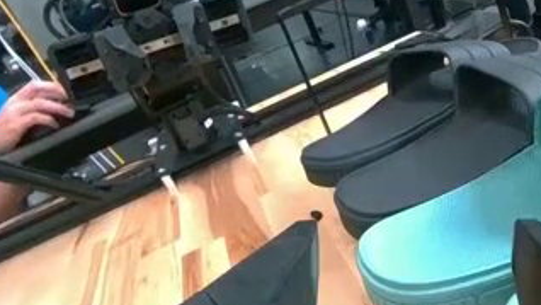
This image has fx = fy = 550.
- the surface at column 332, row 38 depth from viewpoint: 331 cm.
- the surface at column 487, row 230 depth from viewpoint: 26 cm.
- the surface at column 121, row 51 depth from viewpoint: 58 cm.
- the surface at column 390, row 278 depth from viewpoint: 25 cm.
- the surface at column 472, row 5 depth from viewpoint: 307 cm.
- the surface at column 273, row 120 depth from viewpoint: 79 cm.
